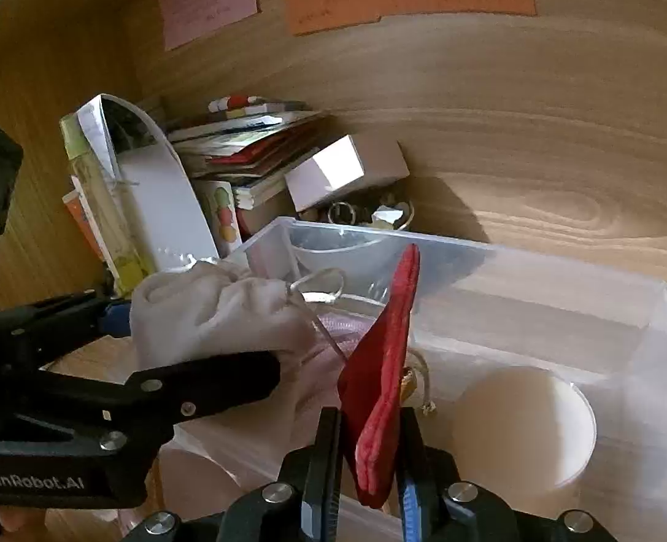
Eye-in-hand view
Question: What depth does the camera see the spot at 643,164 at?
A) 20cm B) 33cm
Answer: A

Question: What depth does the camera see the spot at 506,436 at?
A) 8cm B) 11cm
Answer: B

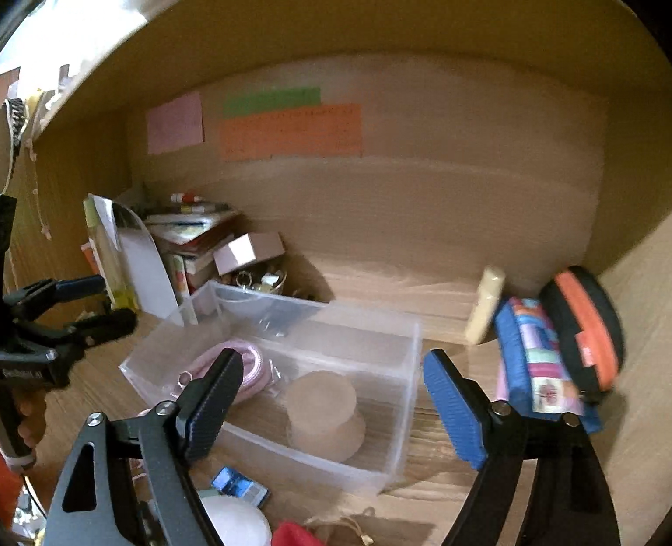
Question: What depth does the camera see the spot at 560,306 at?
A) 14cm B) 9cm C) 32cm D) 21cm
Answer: D

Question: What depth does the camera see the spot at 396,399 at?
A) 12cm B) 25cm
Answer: B

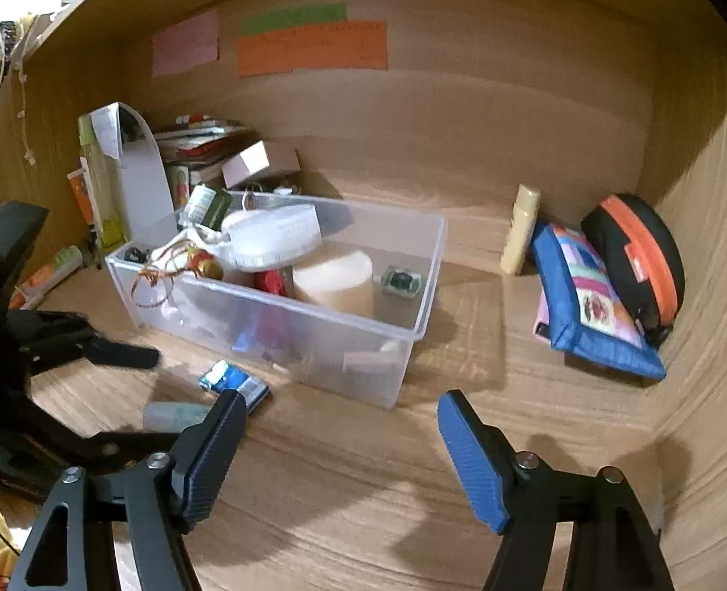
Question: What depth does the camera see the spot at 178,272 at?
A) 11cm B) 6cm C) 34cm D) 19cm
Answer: D

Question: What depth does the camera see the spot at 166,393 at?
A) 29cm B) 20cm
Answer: B

